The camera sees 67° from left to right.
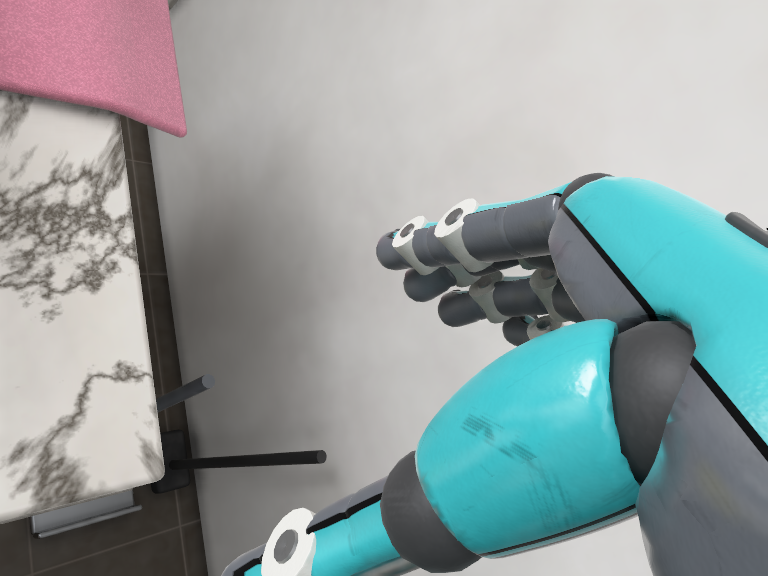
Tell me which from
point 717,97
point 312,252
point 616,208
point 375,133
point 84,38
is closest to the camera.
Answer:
point 616,208

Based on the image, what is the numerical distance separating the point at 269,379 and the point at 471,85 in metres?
0.686

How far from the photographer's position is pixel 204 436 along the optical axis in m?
1.354

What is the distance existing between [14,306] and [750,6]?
2.494 ft

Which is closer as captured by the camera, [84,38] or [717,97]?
[84,38]

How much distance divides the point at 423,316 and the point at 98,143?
524mm

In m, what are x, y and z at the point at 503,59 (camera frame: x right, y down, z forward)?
(0.167, -0.319, 0.815)

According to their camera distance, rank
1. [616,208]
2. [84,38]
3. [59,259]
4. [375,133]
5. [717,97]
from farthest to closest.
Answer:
[375,133] → [717,97] → [84,38] → [59,259] → [616,208]

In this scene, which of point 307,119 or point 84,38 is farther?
point 307,119

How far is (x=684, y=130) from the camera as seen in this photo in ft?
2.157

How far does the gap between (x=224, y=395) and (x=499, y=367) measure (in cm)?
130.6

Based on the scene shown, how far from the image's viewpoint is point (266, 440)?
1.191 meters

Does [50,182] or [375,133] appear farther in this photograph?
[375,133]

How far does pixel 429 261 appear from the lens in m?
0.122

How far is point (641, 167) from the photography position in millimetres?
689

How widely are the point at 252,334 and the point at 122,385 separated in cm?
72.1

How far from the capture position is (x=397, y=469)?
0.238 ft

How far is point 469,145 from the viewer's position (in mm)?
853

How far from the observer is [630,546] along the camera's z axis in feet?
2.294

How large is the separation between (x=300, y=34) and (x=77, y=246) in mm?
761

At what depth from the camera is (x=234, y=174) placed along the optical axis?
49.87 inches

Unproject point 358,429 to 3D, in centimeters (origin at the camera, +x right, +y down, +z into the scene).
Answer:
(-4.4, 24.5, 101.1)

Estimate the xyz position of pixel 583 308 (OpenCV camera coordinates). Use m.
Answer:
(0.024, 0.002, 0.069)
